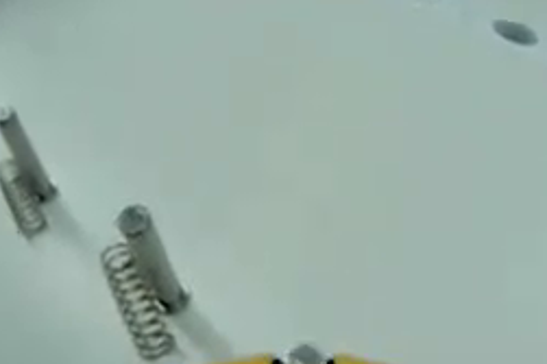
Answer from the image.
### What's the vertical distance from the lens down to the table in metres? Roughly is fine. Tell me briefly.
It's 0.17 m up.

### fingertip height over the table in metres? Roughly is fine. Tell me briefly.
The drop is 0.04 m.

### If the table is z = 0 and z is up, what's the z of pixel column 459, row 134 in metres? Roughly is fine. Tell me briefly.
Its height is 0.00 m.

